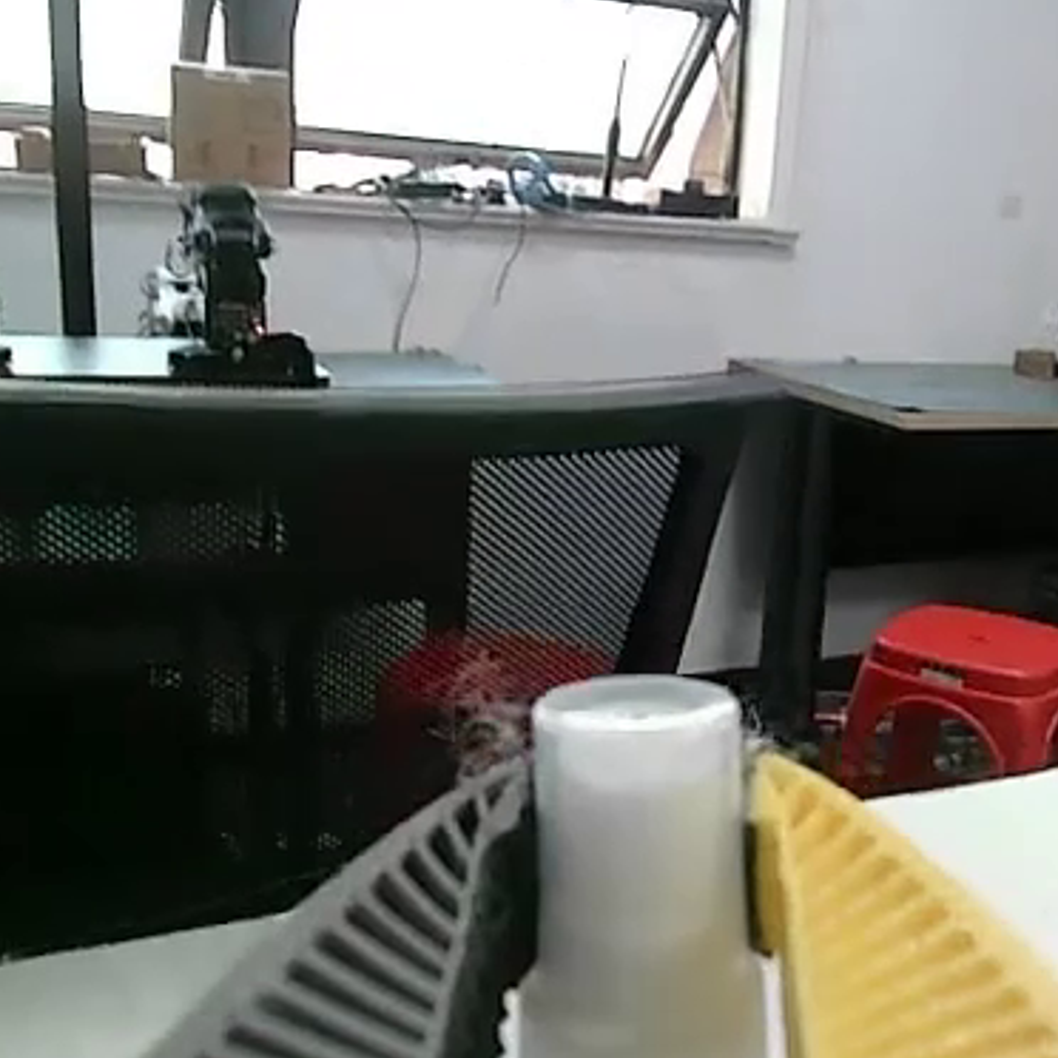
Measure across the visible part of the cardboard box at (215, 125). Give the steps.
True span ≈ 17.0 cm
Edge pixels: (172, 125), (291, 125)
Apparent span = 291 − 172 = 119 px
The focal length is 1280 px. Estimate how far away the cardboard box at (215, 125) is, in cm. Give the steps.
Distance = focal length × true span / apparent span = 1280 × 17.0 / 119 = 182.9 cm
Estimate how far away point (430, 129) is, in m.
2.11
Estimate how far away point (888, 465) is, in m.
2.28
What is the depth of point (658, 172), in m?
2.26
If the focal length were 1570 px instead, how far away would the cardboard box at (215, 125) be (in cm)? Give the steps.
Distance = focal length × true span / apparent span = 1570 × 17.0 / 119 = 224.3 cm
